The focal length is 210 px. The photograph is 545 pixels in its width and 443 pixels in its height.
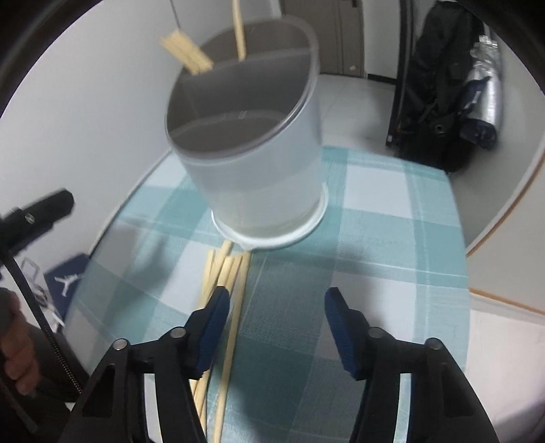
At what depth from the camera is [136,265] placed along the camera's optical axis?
19.9cm

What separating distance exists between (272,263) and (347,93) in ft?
5.972

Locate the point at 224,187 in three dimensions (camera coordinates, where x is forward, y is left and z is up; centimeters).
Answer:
(12.7, 3.4, 3.1)

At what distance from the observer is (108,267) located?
0.203 meters

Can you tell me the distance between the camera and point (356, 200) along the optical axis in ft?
0.683

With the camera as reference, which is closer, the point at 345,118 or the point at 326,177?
the point at 326,177

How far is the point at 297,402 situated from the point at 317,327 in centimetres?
6.0

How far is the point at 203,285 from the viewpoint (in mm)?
176

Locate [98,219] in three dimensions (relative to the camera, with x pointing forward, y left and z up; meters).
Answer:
(0.248, 0.292, 0.028)

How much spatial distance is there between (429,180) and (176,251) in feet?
1.022

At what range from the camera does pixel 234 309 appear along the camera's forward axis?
161 millimetres

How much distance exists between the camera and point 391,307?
0.471 feet

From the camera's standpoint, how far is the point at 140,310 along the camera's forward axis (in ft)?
0.553

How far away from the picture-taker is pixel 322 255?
0.589 feet

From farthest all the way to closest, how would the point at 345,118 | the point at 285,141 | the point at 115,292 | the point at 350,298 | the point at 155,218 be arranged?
1. the point at 345,118
2. the point at 155,218
3. the point at 115,292
4. the point at 350,298
5. the point at 285,141

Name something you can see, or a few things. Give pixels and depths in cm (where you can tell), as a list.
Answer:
- folded umbrella [481, 95]
- teal checked tablecloth [391, 220]: 18.8 cm
- grey divided utensil holder [258, 153]: 10.4 cm

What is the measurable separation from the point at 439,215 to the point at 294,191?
17.1 cm

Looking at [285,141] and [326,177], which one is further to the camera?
[326,177]
